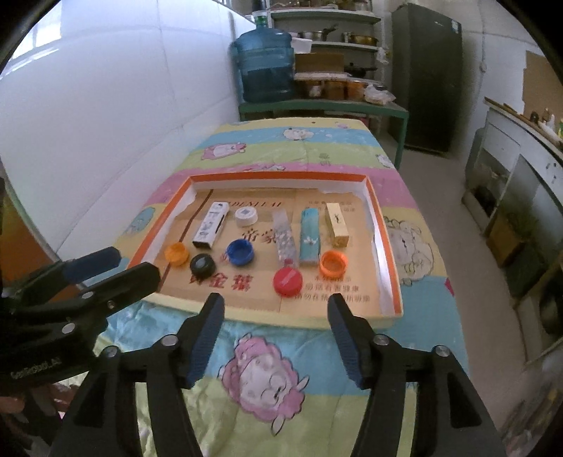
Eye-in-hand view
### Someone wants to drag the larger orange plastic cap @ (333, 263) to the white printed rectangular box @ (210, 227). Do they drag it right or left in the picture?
left

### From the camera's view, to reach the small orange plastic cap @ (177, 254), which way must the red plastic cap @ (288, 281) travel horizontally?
left

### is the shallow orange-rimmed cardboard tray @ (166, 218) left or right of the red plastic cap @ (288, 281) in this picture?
left

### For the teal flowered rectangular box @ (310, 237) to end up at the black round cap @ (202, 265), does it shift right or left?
left

